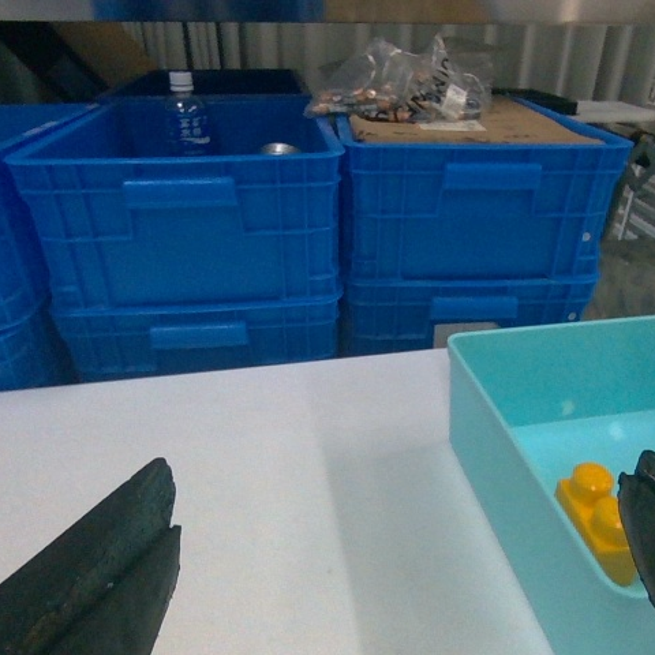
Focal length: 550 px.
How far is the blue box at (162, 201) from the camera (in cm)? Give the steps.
Real size ≈ 29.1 cm
Endpoints: (31, 207), (336, 195)
Apparent size = √((336 − 31)² + (207 − 195)²) = 305 px
Depth = focal length × real size ÷ apparent size = 550 × 29.1 ÷ 305 = 52.5 cm
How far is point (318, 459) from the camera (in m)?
0.461
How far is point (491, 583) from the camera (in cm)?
35.6
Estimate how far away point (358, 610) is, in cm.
34.1
